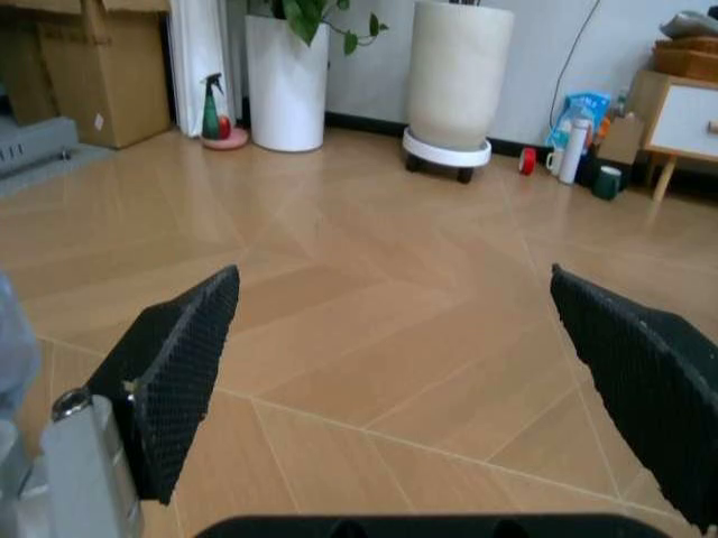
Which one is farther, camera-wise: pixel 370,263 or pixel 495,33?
Pixel 495,33

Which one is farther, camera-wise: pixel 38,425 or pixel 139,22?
Pixel 139,22

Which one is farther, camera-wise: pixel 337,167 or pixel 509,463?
Pixel 337,167

